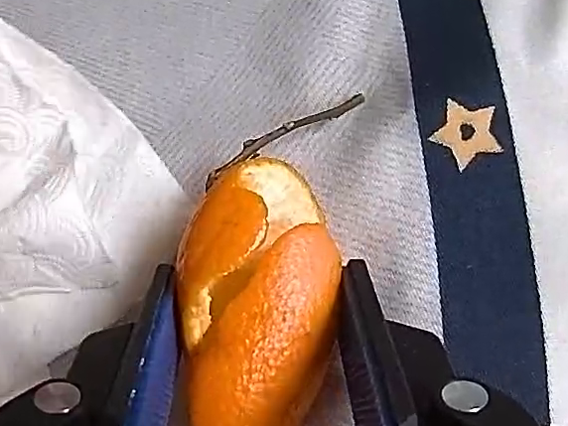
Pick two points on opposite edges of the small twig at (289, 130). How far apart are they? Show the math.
Real size ≈ 4.1 cm
Edges: (211, 172), (360, 93)
Apparent size = √((360 − 211)² + (172 − 93)²) = 169 px
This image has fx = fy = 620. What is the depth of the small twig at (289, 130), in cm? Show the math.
Distance from the camera = focal length × real size / apparent size = 620 × 4.1 / 169 = 15.0 cm
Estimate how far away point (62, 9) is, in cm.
19.5
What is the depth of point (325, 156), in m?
0.143
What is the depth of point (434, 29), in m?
0.146
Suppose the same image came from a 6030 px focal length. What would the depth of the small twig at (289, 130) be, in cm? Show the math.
Distance from the camera = focal length × real size / apparent size = 6030 × 4.1 / 169 = 146.3 cm
